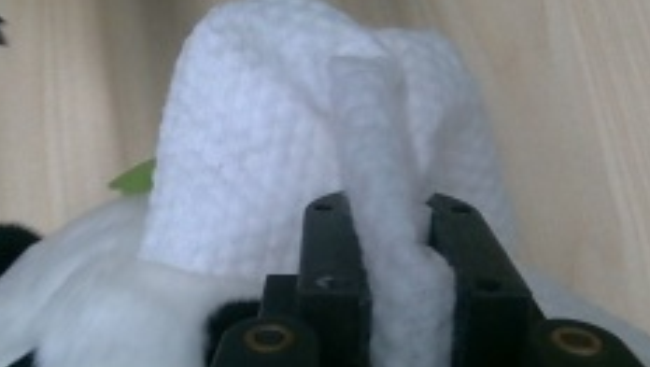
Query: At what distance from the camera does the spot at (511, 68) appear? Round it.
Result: 21 cm.
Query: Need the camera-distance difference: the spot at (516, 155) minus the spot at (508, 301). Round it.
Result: 13 cm.
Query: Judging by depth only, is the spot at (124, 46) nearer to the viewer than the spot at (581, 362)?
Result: No.
